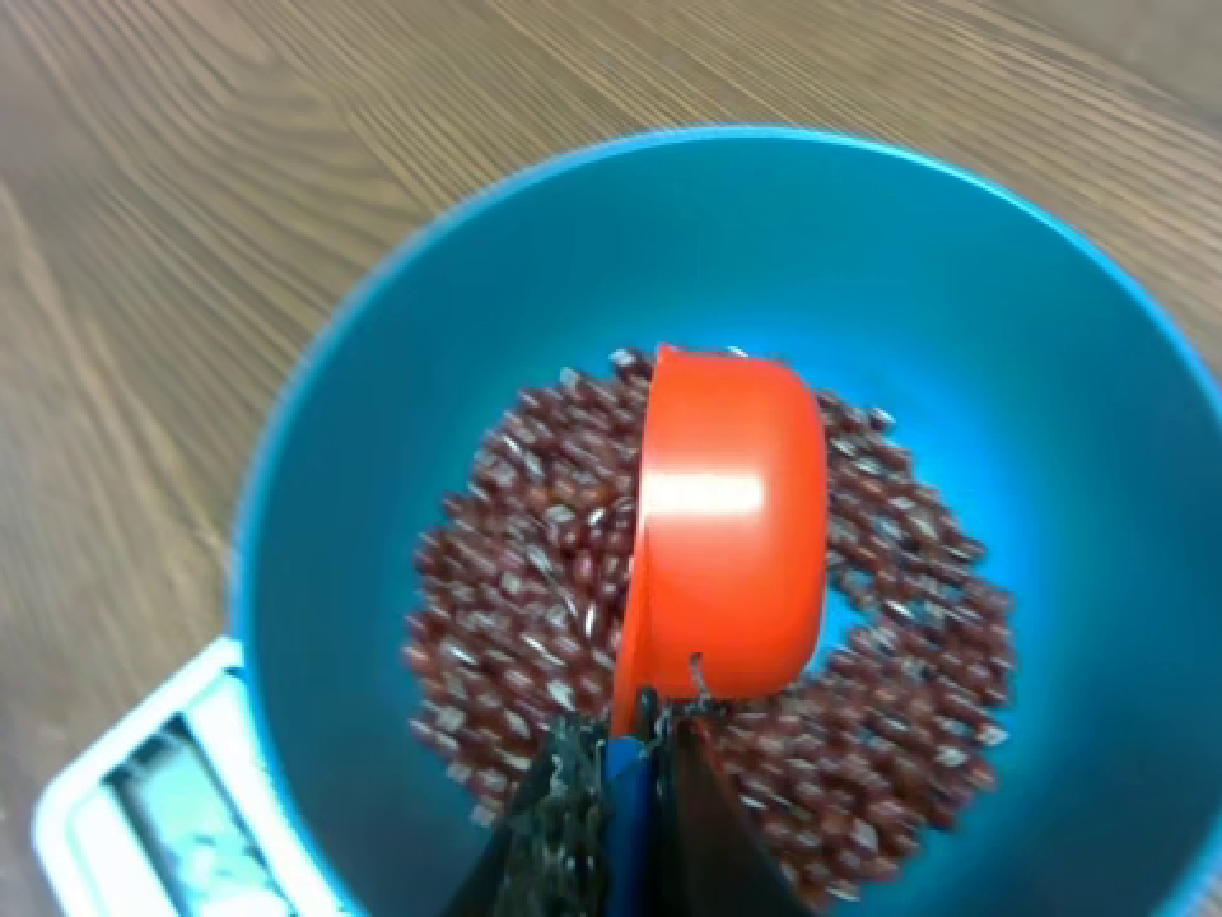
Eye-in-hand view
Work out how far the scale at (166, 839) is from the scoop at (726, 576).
It's about 16.5cm.
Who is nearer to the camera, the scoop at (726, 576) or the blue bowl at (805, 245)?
The nearer one is the scoop.
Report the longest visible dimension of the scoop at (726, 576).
About 5.7cm.
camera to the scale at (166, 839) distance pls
It's 19.7cm away.
